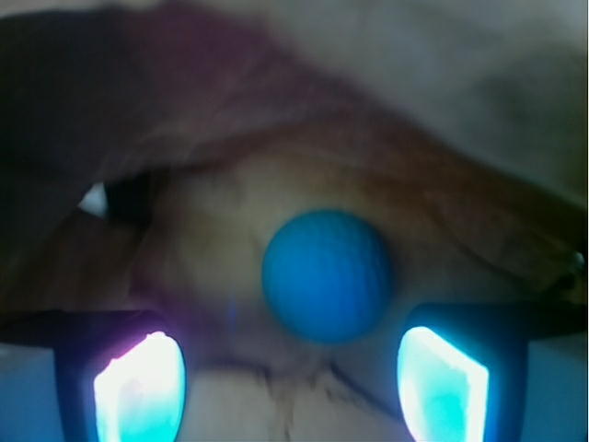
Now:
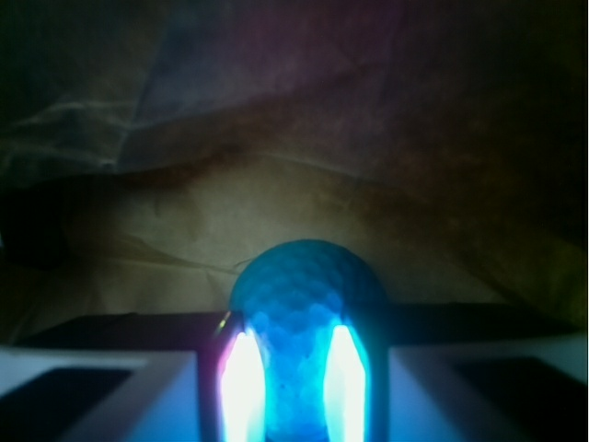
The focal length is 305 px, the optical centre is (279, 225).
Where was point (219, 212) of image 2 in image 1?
[256, 187]
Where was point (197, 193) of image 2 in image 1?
[240, 174]
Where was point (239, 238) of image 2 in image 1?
[271, 205]
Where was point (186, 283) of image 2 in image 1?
[235, 237]
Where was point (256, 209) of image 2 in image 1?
[283, 185]
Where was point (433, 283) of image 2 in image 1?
[412, 238]
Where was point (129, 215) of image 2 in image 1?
[193, 191]
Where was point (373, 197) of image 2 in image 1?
[369, 175]
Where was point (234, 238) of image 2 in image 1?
[267, 206]
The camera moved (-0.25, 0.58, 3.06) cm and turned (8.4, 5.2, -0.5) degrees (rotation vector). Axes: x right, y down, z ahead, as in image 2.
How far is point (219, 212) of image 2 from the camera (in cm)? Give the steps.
Same point in image 1: (256, 187)
Lens distortion: small
Without the rotation = (256, 187) rotated by (-8.4, -5.2, 0.5) degrees = (228, 231)
Disparity in y = 231 − 212 = 19 px
Pixels from centre = 231 − 225 = 6 px
Depth = (focal length × move down − pixels from centre × move ahead) ÷ disparity = (305 × 0.58 − 6 × 3.06) ÷ 19 = (176.9 − 18.36) ÷ 19 = 158.54 ÷ 19 = 8.3 cm
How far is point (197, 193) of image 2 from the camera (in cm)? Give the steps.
Same point in image 1: (240, 174)
Lens distortion: small
Without the rotation = (240, 174) rotated by (-8.4, -5.2, 0.5) degrees = (212, 218)
Disparity in y = 218 − 193 = 25 px
Pixels from centre = 218 − 225 = -7 px
Depth = (focal length × move down − pixels from centre × move ahead) ÷ disparity = (305 × 0.58 − (-7) × 3.06) ÷ 25 = (176.9 − (-21.42)) ÷ 25 = 198.32 ÷ 25 = 7.9 cm
